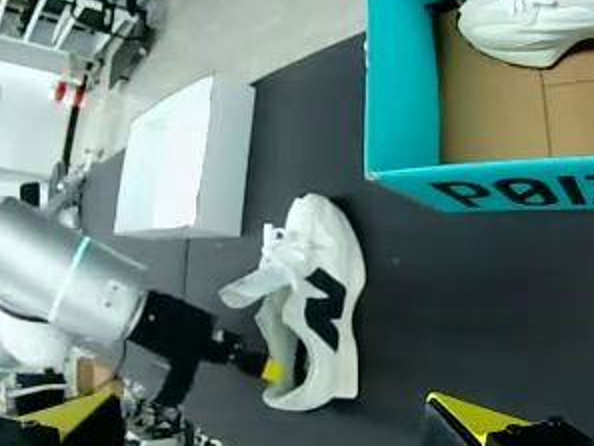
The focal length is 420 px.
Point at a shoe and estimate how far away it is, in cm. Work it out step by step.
Position in the image: (309, 279)
Opposite edges: (271, 226), (343, 397)
Apparent size = √((343 − 271)² + (397 − 226)²) = 186 px
Physical size ≈ 25.0 cm
Distance from the camera = focal length × physical size ÷ apparent size = 420 × 25.0 ÷ 186 = 56.5 cm
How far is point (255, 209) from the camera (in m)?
0.740
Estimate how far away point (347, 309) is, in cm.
54.1
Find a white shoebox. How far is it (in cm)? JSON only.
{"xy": [185, 165], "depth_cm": 92.7}
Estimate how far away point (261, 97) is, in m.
0.763
